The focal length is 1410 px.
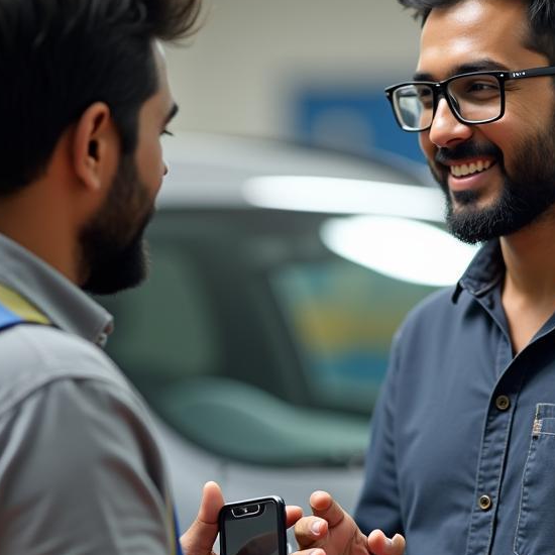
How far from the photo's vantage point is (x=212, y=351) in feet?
11.6

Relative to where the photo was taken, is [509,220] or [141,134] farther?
[509,220]

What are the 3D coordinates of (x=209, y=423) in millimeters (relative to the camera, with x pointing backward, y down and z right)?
(-2711, 280, -131)

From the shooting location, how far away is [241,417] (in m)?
2.83

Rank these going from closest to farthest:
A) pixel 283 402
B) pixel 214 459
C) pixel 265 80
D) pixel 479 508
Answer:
pixel 479 508 → pixel 214 459 → pixel 283 402 → pixel 265 80

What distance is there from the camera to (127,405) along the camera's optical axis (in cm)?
111

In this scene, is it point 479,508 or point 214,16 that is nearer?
point 479,508

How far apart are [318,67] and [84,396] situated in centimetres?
1074

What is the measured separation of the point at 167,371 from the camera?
10.2 ft

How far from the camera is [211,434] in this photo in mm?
2634

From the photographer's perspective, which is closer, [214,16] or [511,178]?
[511,178]

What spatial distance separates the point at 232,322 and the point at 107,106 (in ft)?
7.94

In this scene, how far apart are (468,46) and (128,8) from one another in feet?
2.04

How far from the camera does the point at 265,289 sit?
143 inches

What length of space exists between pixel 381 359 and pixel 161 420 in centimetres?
105

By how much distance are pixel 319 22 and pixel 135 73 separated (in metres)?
10.5

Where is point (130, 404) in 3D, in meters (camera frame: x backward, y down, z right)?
(-1.11, 0.10, -0.12)

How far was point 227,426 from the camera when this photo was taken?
273 cm

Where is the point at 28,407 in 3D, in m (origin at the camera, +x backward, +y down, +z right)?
(-1.07, 0.10, -0.19)

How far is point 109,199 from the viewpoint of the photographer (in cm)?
123

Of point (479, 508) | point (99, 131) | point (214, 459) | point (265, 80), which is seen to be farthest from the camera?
point (265, 80)

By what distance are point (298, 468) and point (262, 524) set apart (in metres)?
0.97

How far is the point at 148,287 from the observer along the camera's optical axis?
10.8ft
